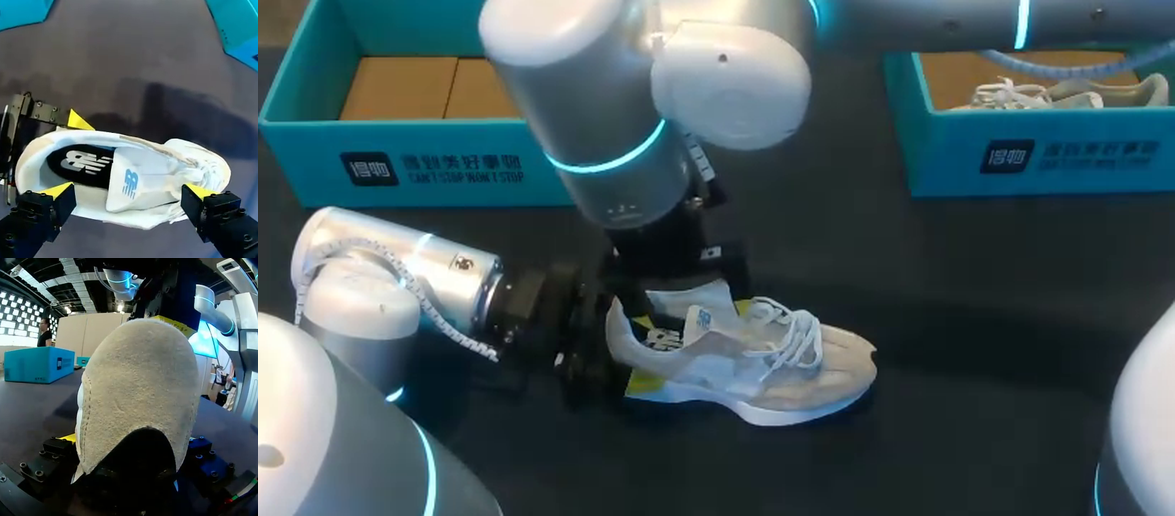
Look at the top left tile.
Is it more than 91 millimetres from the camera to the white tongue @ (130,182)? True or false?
True.
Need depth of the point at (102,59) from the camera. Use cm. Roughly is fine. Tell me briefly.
In this image, the depth of the point at (102,59) is roughly 21 centimetres.
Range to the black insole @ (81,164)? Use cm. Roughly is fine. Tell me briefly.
Looking through the camera, the black insole @ (81,164) is about 16 centimetres away.
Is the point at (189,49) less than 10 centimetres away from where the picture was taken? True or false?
False.
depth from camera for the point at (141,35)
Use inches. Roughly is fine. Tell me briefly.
The camera sees the point at (141,35) at a depth of 9 inches.
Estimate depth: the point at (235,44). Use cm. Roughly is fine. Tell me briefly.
The point at (235,44) has a depth from the camera of 24 centimetres.
